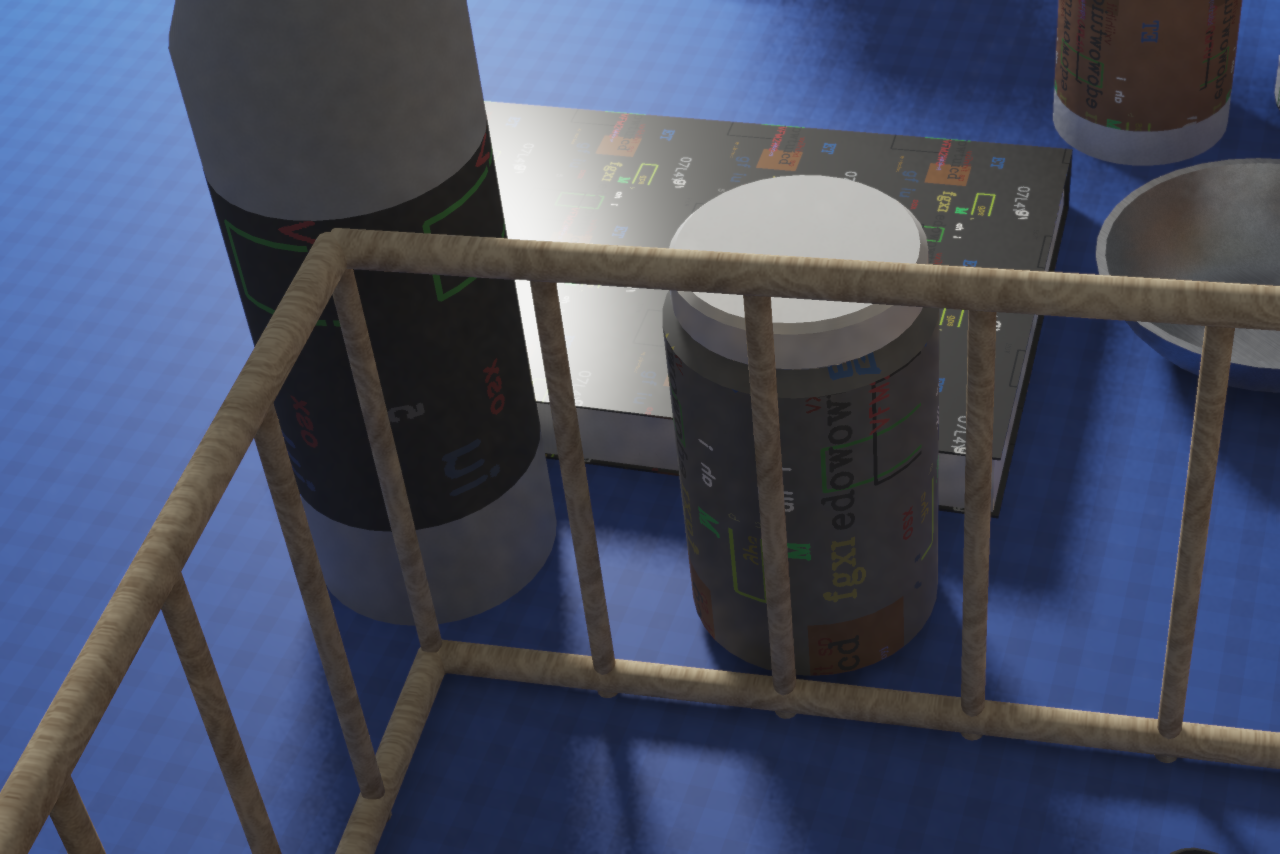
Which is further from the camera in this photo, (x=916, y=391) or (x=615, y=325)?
(x=615, y=325)

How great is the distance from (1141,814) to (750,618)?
11.6 cm

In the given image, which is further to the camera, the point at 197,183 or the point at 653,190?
the point at 197,183

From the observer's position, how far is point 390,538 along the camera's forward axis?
574 mm

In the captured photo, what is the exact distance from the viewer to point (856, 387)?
492 millimetres

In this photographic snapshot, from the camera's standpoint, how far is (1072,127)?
0.746 meters

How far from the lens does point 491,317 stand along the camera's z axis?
1.783 feet

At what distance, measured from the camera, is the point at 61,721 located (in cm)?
36.9

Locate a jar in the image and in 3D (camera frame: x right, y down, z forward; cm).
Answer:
[828,431], at (4.7, 0.1, 49.9)

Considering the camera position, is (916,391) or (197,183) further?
(197,183)

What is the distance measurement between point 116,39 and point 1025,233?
432 mm

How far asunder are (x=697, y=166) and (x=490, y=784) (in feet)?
0.870

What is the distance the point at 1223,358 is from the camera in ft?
1.444

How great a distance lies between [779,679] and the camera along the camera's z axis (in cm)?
54.7

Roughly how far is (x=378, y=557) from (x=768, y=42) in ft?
1.125

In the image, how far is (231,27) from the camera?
47.3 centimetres

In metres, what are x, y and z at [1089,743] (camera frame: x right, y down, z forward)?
(0.121, 0.085, 0.533)

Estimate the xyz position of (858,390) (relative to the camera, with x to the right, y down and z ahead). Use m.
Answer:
(0.054, -0.009, 0.493)
